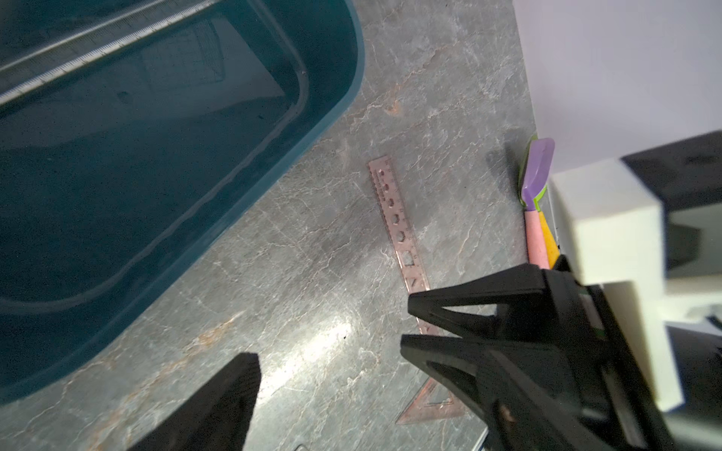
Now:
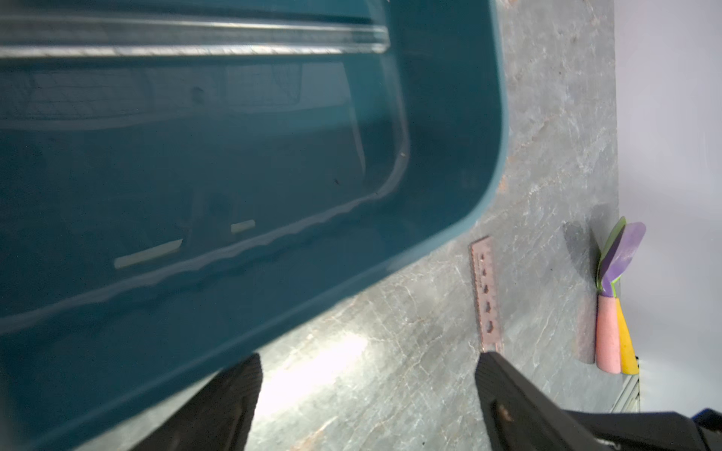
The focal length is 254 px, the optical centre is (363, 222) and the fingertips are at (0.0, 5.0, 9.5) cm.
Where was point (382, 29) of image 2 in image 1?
out of view
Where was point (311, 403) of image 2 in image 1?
[214, 298]
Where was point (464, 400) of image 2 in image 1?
[384, 301]
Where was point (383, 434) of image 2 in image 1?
[299, 327]
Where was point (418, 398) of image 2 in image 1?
[332, 298]
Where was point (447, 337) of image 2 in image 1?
[355, 245]
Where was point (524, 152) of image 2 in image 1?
[416, 79]
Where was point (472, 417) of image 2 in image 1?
[396, 316]
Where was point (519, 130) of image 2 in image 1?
[406, 58]
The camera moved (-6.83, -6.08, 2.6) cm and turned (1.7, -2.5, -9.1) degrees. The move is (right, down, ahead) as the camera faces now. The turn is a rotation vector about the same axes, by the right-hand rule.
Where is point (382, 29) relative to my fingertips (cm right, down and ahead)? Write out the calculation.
Match in image 1: out of view, so can't triangulate
Depth ~ 15.5 cm
Right of the camera ~ 1.2 cm
Down from the camera ~ -11.0 cm
Offset = (right, down, depth) - fingertips = (1.2, -11.0, 15.5) - (0.0, 5.0, 9.5) = (1.2, -16.0, 6.0) cm
Between the fingers? no
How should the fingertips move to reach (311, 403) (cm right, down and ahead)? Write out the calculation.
Match in image 1: (214, 298)
Lens distortion: small
Without the rotation = (214, 298) rotated by (-1.7, 2.5, 9.1) degrees = (217, 281)
Parallax in y = 281 - 403 = -122 px
Pixels from centre = 281 - 222 = 59 px
Depth = (focal length * move down - pixels from centre * move ahead) / parallax = (254 * (-6.08) - 59 * 2.6) / (-122) = (-1544.32 - 153.4) / (-122) = -1697.72 / (-122) = 13.9 cm
Right of the camera ~ -2.9 cm
Down from the camera ~ 9.3 cm
Offset = (right, down, depth) - fingertips = (-2.9, 9.3, 13.9) - (0.0, 5.0, 9.5) = (-2.9, 4.3, 4.4) cm
Between the fingers? no
